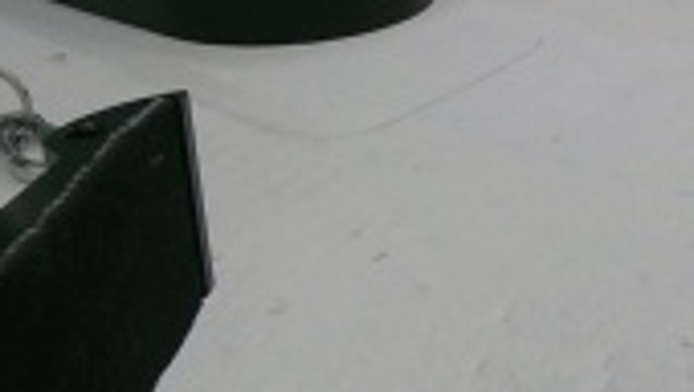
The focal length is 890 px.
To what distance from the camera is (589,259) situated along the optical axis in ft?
0.765

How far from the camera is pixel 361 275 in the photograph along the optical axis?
0.239 metres

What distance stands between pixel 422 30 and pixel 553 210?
16.9 cm

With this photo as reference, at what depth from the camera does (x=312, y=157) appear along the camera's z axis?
0.988 feet

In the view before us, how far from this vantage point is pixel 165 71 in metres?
0.380

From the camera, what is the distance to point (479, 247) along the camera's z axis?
0.244 meters

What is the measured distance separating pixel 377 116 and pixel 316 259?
0.304ft

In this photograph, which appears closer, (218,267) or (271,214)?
(218,267)

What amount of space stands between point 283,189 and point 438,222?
0.172ft

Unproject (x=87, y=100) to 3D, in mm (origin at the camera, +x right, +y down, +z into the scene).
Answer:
(-96, -38, 360)

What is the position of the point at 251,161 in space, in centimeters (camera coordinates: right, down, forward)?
(-3.0, -1.2, 30.1)

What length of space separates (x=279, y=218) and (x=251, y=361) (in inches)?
2.47

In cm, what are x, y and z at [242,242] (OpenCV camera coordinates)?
(-2.7, 1.2, 25.8)

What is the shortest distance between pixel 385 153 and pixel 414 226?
4.9 cm

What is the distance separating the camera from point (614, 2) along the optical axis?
42.7 centimetres

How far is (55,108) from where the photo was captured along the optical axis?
0.354 m

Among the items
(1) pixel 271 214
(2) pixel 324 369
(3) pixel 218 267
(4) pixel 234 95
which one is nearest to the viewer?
(2) pixel 324 369

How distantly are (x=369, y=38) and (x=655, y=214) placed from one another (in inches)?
7.38

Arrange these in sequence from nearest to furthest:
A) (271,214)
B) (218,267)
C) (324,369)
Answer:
(324,369) → (218,267) → (271,214)

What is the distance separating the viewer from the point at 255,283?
24.0 centimetres

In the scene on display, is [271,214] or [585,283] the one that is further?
[271,214]

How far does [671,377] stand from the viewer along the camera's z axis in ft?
0.627

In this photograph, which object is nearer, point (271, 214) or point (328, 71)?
point (271, 214)
